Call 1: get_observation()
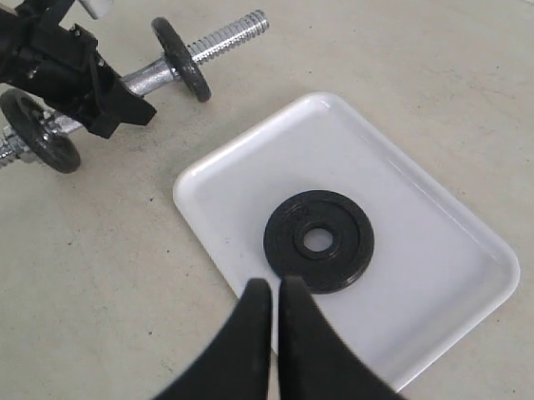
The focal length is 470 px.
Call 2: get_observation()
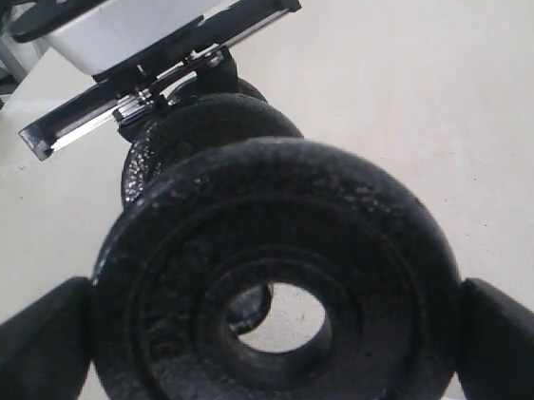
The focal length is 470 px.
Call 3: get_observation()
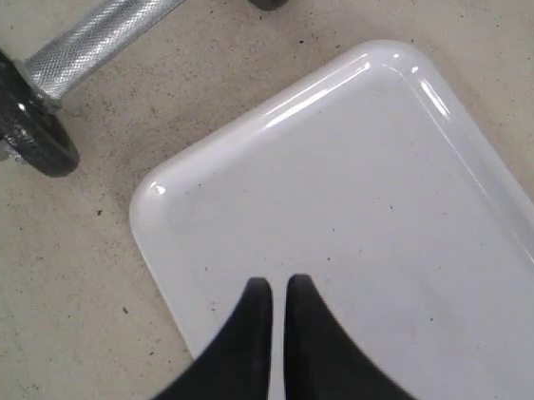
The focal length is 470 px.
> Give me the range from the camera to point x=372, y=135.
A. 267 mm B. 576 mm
A. 267 mm
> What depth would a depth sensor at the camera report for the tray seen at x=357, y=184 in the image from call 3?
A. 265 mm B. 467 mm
A. 265 mm
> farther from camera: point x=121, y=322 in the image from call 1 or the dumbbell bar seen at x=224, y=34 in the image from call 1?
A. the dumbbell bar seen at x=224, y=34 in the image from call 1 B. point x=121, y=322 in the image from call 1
A. the dumbbell bar seen at x=224, y=34 in the image from call 1
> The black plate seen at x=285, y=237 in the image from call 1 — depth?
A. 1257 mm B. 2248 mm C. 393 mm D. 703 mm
C. 393 mm
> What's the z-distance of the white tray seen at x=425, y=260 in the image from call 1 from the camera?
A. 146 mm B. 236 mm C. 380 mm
C. 380 mm
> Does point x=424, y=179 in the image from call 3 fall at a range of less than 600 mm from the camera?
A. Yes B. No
A. Yes
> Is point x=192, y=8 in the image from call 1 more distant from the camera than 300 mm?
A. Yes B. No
A. Yes
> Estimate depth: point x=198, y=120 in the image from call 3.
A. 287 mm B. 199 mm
A. 287 mm
